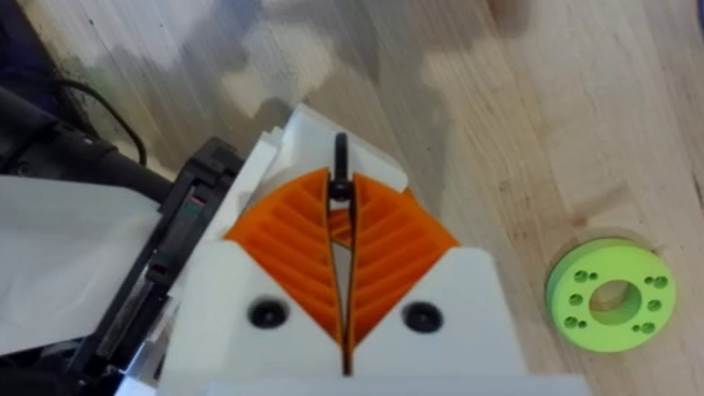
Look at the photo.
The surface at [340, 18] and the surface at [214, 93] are 10.3 cm apart.
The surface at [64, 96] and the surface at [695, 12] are 43.4 cm apart.
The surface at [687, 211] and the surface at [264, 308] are 39.4 cm apart.
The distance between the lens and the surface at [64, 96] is 36.5 cm.
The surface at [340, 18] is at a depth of 36.1 cm.
